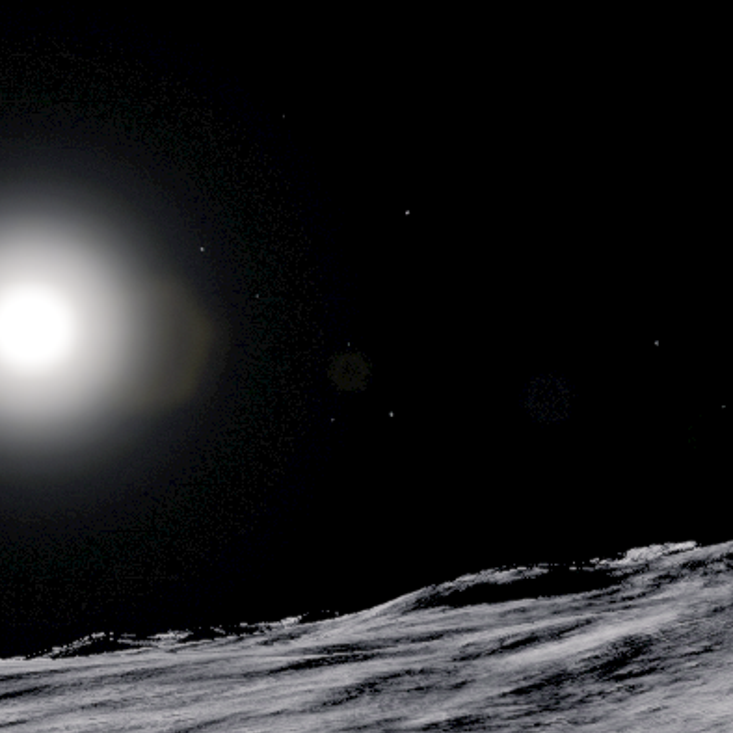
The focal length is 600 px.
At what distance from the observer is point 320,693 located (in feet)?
137

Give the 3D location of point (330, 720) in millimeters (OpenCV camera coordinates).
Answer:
(-1689, 19111, 31512)

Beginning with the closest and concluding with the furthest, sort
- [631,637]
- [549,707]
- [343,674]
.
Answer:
[549,707] → [631,637] → [343,674]

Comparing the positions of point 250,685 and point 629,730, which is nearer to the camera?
point 629,730

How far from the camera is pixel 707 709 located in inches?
958

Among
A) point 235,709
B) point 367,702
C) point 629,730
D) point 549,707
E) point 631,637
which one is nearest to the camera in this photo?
point 629,730

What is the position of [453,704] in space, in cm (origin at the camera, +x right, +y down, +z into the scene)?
(521, 1975, 3334)

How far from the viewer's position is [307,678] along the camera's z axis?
5103 centimetres

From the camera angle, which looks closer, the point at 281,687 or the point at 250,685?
the point at 281,687

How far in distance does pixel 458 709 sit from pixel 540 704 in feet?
14.7

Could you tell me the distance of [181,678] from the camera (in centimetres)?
6276

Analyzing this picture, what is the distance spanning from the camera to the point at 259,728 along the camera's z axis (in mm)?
31837

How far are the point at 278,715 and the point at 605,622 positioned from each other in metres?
39.3

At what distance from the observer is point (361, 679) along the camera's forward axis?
45.6 meters

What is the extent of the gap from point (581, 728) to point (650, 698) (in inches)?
274

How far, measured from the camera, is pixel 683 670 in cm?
3304

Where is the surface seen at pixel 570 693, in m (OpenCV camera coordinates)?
(11.86, 18.97, 32.32)

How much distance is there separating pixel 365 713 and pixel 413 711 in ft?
8.89

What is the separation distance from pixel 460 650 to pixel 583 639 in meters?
14.6

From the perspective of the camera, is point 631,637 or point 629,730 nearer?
point 629,730

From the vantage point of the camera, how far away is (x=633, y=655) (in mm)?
38669

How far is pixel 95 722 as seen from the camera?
42.2m

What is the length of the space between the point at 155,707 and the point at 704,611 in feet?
158
